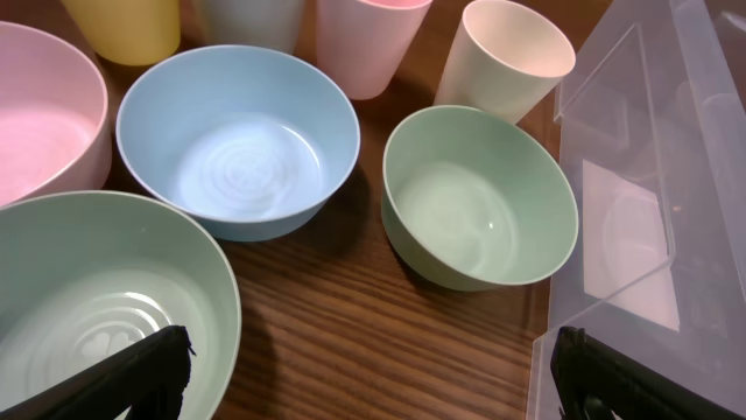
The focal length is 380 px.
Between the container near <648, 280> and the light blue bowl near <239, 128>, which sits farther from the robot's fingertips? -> light blue bowl
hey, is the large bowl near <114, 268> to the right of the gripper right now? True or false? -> False.
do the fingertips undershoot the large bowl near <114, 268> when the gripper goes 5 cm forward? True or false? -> True.
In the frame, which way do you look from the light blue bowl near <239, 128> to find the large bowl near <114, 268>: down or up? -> down
